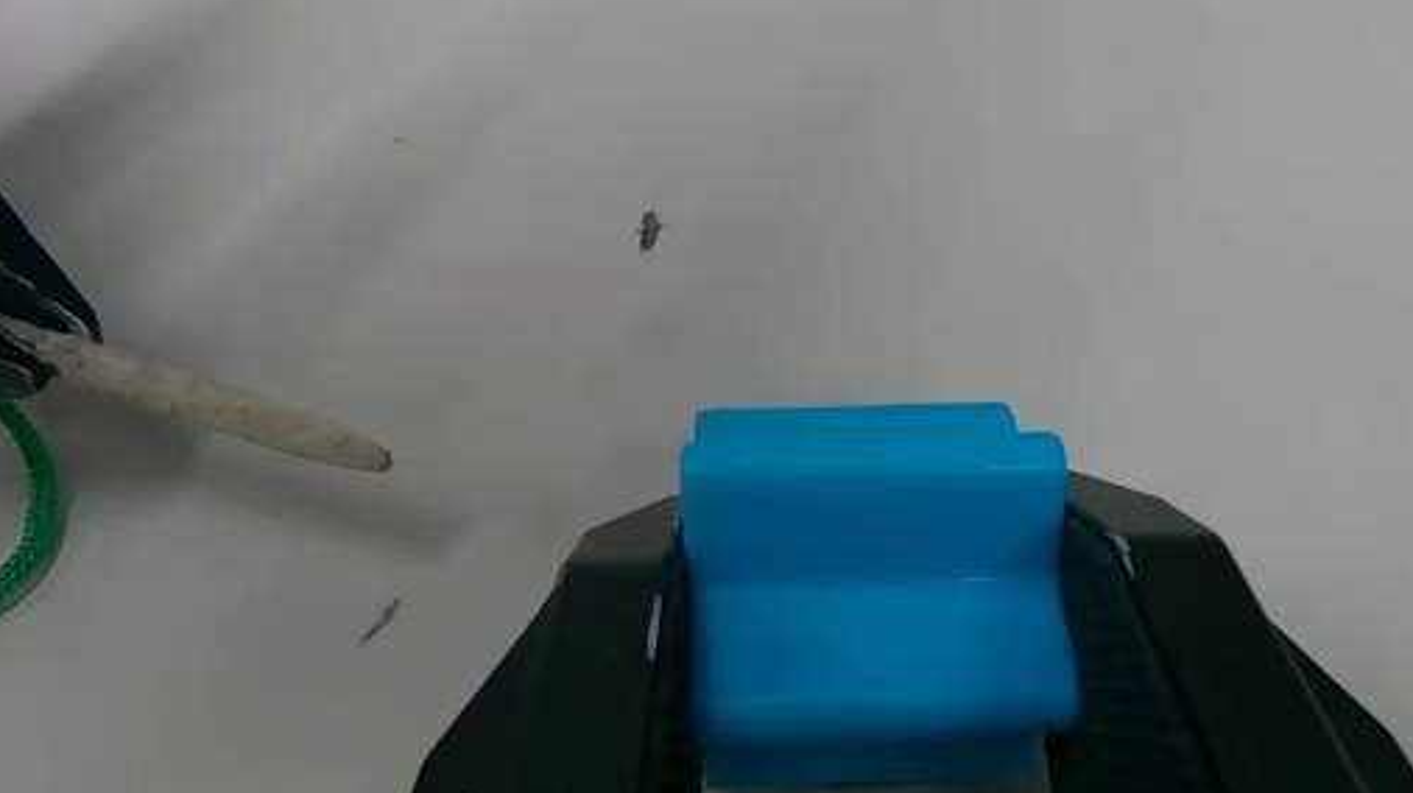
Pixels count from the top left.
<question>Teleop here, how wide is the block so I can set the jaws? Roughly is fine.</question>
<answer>Something like 3 cm.</answer>
